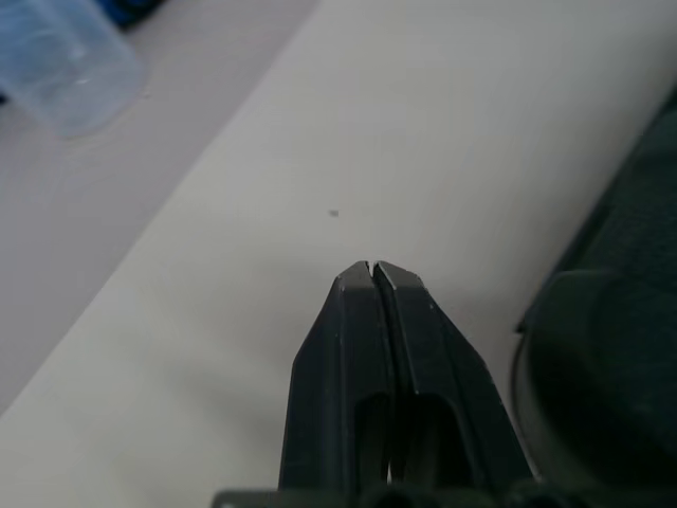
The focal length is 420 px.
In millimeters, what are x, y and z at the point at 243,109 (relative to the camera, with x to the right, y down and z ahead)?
(-53, -84, 238)

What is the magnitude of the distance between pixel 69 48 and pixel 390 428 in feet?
1.011

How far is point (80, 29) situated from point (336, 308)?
0.292m

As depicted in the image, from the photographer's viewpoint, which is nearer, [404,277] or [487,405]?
[487,405]

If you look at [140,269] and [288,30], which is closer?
[140,269]

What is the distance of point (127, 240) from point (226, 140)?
0.074 meters

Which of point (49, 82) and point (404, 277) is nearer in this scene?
point (404, 277)

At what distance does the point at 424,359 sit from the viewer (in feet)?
0.208

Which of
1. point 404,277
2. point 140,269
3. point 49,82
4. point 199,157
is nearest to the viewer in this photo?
point 404,277

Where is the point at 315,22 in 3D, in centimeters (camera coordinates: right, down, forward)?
(-1.3, -14.9, 26.4)

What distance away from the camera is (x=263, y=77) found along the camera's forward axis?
0.822ft

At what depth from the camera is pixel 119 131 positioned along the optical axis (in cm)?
27.8

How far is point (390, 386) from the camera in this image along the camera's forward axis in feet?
0.200

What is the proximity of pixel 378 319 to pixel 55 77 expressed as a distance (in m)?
0.296

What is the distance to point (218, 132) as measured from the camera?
0.233 m

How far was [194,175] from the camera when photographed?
21.7cm

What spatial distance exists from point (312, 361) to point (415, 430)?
19 mm

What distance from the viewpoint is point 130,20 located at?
0.350m

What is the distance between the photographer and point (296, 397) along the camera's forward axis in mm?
60

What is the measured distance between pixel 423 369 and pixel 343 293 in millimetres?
20

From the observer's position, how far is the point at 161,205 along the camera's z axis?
21.4 centimetres

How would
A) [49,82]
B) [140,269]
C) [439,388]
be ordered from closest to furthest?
[439,388], [140,269], [49,82]

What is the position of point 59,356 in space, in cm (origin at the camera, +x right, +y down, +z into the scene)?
(-12.2, 4.5, 18.2)
